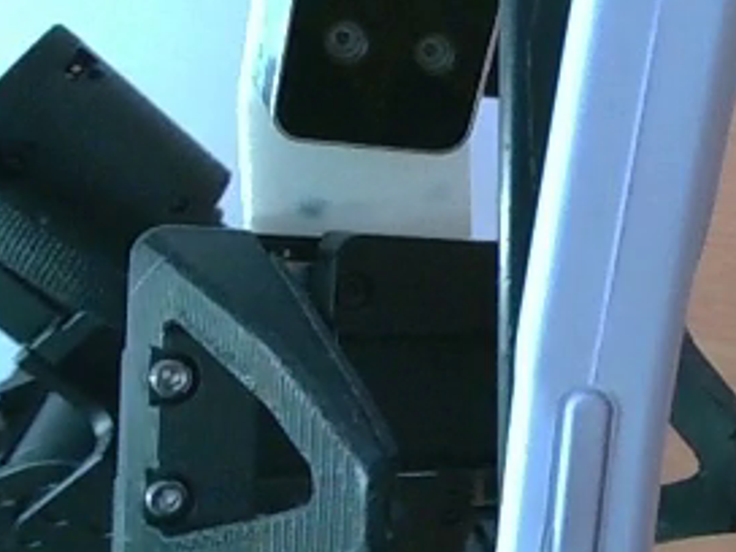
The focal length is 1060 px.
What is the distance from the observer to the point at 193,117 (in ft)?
2.288

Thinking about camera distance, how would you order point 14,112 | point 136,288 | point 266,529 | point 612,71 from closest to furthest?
point 612,71
point 266,529
point 136,288
point 14,112

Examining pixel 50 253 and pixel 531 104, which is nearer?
pixel 531 104

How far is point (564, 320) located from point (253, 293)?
0.106m

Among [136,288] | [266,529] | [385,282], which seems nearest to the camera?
[266,529]

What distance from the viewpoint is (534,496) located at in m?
0.071

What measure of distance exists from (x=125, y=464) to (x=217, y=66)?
0.535 metres

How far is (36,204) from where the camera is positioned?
0.274 metres

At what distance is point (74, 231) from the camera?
10.89 inches

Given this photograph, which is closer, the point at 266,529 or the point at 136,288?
the point at 266,529

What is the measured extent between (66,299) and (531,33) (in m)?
0.228

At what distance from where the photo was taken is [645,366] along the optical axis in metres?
0.070

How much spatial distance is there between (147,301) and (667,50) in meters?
0.134

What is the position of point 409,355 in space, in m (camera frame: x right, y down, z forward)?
(0.009, 0.016, 0.209)

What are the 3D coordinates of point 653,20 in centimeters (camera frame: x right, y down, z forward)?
(1.8, -1.6, 6.6)

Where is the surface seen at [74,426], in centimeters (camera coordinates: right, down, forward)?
(-8.2, 4.3, 31.7)

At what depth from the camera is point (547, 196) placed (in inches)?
2.76

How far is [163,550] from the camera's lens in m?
0.183

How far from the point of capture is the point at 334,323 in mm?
205

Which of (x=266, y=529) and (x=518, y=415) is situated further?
(x=266, y=529)

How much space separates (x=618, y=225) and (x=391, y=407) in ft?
0.443

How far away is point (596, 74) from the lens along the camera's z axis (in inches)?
2.65

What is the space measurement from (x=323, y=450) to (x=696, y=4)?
0.299 ft
